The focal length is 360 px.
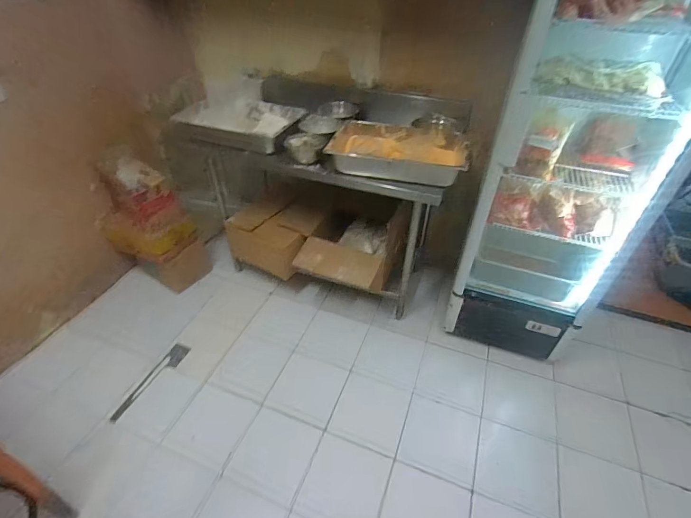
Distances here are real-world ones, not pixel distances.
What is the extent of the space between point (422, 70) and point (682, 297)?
6.618 ft

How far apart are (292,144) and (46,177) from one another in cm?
138.2

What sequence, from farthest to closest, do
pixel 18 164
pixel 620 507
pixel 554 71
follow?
1. pixel 18 164
2. pixel 620 507
3. pixel 554 71

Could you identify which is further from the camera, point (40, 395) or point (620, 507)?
point (40, 395)

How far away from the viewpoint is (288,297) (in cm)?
209.6

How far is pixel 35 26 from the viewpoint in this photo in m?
1.54

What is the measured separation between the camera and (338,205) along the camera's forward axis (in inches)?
74.61

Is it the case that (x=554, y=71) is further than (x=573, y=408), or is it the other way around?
(x=573, y=408)

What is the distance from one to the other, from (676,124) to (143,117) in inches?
91.96

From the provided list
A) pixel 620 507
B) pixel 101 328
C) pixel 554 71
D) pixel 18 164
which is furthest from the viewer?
pixel 101 328

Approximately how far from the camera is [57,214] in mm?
1909

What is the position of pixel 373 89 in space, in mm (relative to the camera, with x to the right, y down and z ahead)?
(136, -828, 1764)

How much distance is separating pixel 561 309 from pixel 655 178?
62.8 cm

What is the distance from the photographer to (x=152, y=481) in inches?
54.69

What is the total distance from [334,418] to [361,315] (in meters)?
0.60

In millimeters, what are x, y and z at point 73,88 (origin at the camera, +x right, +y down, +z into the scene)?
(-1340, -838, 1779)

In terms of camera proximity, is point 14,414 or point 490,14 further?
point 14,414

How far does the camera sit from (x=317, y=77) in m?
1.83

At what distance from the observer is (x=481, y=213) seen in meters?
1.41

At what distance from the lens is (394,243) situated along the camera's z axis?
1.82 metres

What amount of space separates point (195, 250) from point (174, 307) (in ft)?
1.35

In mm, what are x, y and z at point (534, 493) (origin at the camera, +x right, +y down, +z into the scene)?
(707, 878, 1354)

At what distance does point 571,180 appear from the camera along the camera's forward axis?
4.481ft
